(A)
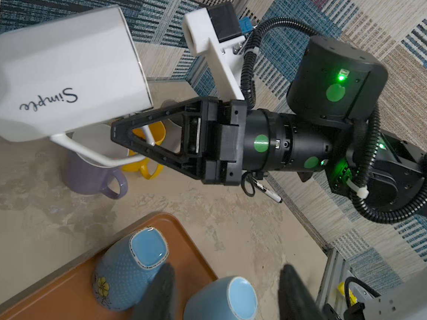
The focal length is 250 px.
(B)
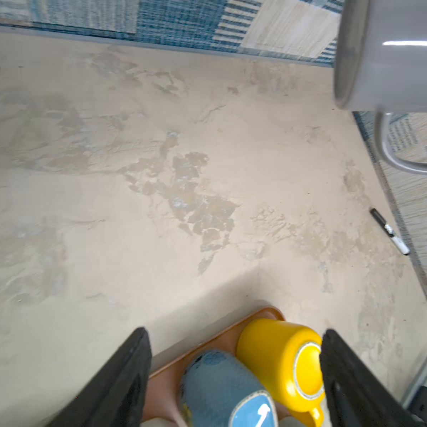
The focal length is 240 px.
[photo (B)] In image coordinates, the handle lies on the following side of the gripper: right.
